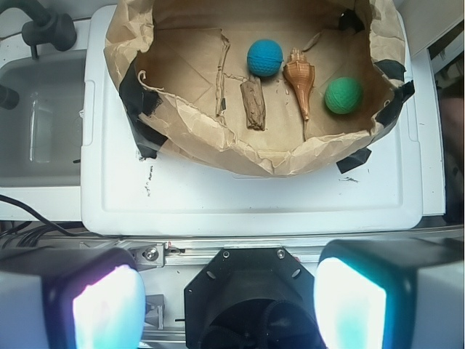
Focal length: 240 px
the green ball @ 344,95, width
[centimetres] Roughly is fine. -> 4 cm
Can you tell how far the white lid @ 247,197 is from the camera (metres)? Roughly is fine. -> 0.29 m
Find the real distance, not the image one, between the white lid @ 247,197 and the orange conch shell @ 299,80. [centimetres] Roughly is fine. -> 15 cm
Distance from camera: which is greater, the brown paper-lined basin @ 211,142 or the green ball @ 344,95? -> the green ball
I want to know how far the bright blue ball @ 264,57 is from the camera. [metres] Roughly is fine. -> 0.26 m
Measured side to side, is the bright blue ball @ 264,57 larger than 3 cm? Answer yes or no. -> yes
